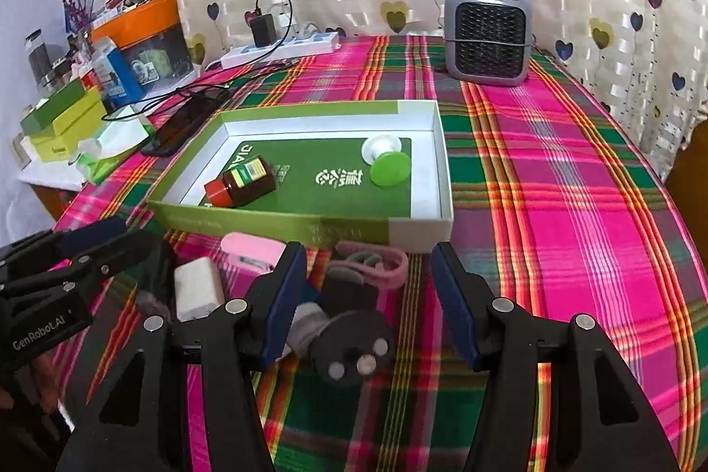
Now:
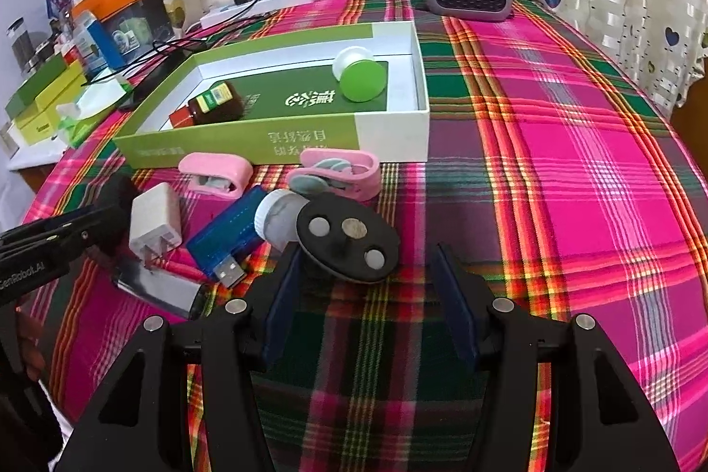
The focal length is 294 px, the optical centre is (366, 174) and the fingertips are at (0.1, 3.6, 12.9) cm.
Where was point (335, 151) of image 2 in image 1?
[368, 246]
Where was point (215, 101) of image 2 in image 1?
[250, 177]
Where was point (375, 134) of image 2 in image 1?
[404, 233]
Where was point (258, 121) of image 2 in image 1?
[298, 215]
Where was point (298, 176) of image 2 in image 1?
[334, 268]
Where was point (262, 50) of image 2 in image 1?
[290, 117]
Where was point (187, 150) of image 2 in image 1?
[225, 228]
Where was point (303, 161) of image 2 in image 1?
[338, 250]
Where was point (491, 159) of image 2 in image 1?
[501, 250]
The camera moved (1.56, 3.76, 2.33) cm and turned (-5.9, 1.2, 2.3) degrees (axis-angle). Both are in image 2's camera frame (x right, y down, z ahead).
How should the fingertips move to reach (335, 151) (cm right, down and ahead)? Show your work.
Same point in image 1: (368, 246)
Lens distortion: small
Corrected for the turn = (368, 246) rotated by (5.9, -1.2, -2.3) degrees = (364, 215)
Disparity in y = 215 - 151 = 64 px
Pixels from centre = 215 - 174 = 41 px
Depth = (focal length * move down - pixels from centre * move ahead) / disparity = (294 * 3.76 - 41 * 2.33) / 64 = (1105.44 - 95.53) / 64 = 1009.91 / 64 = 15.8 cm
Right of the camera = (x - centre x) * depth / focal length = (335 - 366) * 15.8 / 294 = -1.7 cm
Down from the camera = (y - centre y) * depth / focal length = (151 - 174) * 15.8 / 294 = -1.2 cm
Offset = (right, down, depth) - fingertips = (-1.7, -1.2, 15.8) - (0.1, 3.6, 12.9) = (-1.8, -4.8, 2.9) cm
Between the fingers? no
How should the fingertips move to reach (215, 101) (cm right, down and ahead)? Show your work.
Same point in image 1: (250, 177)
Lens distortion: too large to triangulate
Depth ≈ 18.9 cm
Right of the camera ≈ -11.0 cm
Down from the camera ≈ -5.3 cm
Offset = (right, down, depth) - fingertips = (-11.0, -5.3, 18.9) - (0.1, 3.6, 12.9) = (-11.1, -8.9, 6.0) cm
Between the fingers? no
